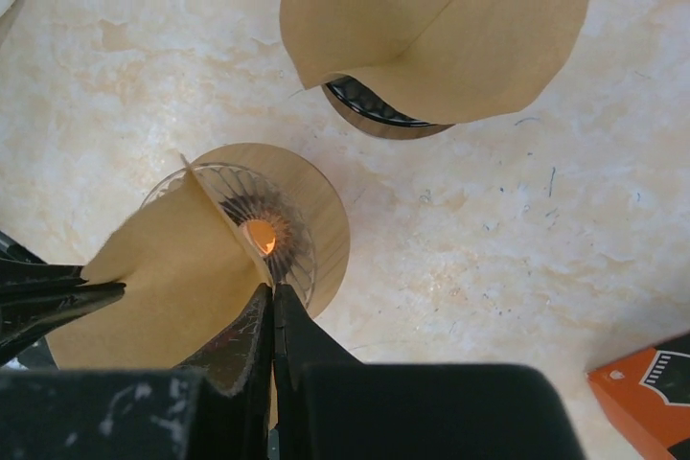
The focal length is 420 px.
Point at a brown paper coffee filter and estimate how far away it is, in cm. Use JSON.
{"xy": [458, 59], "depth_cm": 18.8}
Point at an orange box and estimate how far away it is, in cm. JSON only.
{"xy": [641, 385], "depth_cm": 31.8}
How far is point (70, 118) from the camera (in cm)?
41.4
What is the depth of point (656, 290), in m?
0.340
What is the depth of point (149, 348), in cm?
17.3
